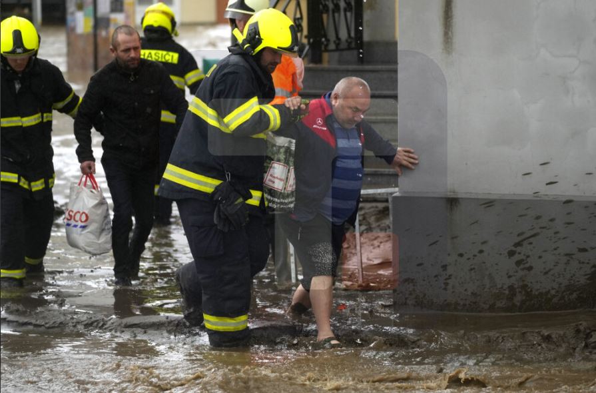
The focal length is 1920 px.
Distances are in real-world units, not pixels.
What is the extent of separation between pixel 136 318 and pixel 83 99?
86.4 inches

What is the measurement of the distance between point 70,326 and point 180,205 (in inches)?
57.5

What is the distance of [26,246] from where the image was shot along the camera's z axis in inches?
564

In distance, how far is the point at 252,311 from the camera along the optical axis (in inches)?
489

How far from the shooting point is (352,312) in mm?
12242

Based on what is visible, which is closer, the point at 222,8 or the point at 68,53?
the point at 68,53

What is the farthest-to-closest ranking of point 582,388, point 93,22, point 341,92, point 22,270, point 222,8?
point 222,8, point 93,22, point 22,270, point 341,92, point 582,388

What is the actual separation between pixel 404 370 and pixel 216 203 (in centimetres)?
142

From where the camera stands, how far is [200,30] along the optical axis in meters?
57.8

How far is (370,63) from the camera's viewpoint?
22172 millimetres

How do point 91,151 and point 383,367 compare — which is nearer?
point 383,367

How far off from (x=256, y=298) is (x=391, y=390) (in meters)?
3.95

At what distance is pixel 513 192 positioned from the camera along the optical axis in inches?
457

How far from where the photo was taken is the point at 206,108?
1031 centimetres

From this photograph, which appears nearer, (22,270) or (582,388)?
(582,388)

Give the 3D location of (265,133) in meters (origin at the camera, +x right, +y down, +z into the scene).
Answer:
(-0.18, -0.35, 10.62)

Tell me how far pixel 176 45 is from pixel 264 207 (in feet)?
20.4

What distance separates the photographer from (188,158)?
1046 cm

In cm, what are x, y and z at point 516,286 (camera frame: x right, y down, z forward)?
(133, 55, 1172)

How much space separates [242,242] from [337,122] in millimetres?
1048

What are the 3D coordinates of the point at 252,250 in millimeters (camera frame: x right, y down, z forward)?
(-264, 312, 11047)

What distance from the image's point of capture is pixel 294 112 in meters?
10.5

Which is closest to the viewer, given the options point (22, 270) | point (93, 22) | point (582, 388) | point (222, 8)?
point (582, 388)
